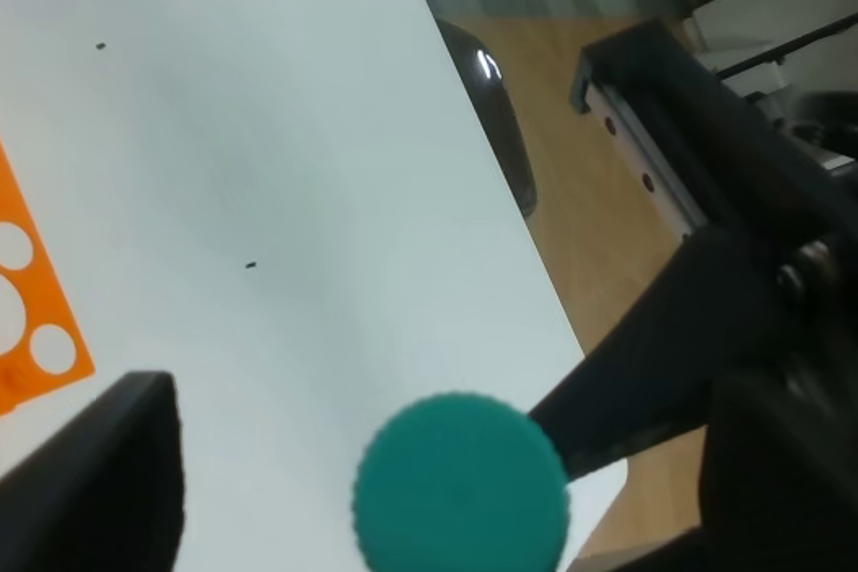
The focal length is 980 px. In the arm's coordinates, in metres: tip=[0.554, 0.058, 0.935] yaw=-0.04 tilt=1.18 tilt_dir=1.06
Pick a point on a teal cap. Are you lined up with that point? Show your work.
Teal cap: pixel (461, 486)
Where the gripper would land if it went straight down: left of the picture
Gap right in the picture ~ -0.016 m (measured parallel to the ground, though from here the point appears right of the landing spot)
Gap up in the picture ~ -0.013 m
Picture right, in the arm's axes = (cos(yaw), sin(yaw)) = (cos(-0.04), sin(-0.04)) = (0.999, -0.040)
Picture up, in the arm's axes = (-sin(yaw), cos(yaw)) = (0.040, 0.999)
Move = gap right * picture right + gap up * picture up = -0.016 * (0.999, -0.040) + (-0.013) * (0.040, 0.999) = (-0.017, -0.012) m
Target = tip + move = (0.554, 0.058) + (-0.017, -0.012) = (0.537, 0.046) m
Distance to move = sqrt((-0.017)**2 + (-0.012)**2) = 0.021 m
Lined up (within 0.02 m)? 0.021 >= 0.02, so no
